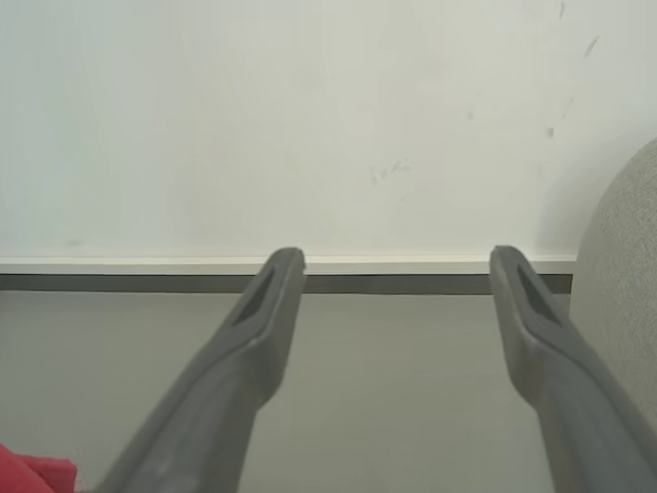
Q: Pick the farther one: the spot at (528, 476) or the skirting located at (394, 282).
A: The skirting located at (394, 282) is further away.
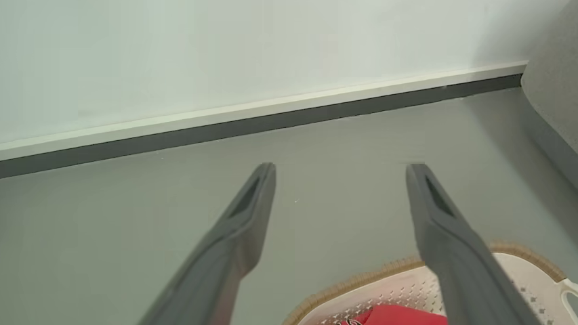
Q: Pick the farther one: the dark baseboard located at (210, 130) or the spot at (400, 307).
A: The dark baseboard located at (210, 130) is further away.
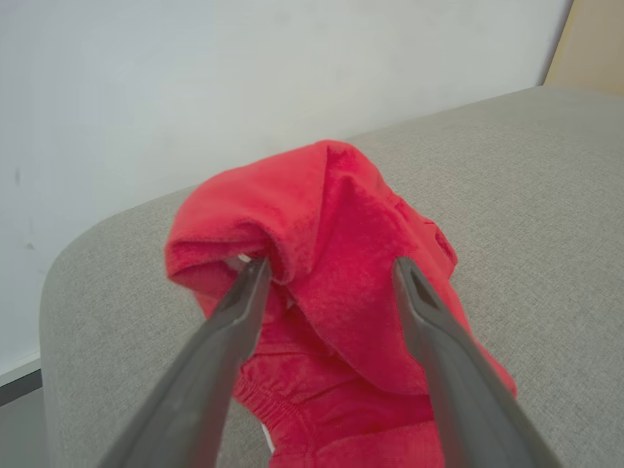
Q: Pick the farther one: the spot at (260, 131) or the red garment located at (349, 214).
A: The spot at (260, 131) is further away.
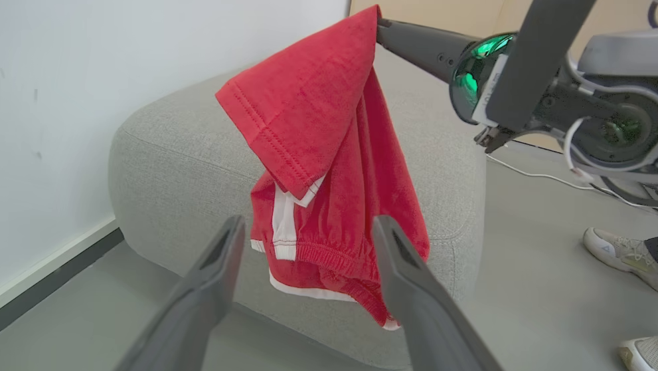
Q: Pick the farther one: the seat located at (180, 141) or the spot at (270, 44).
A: The spot at (270, 44) is further away.
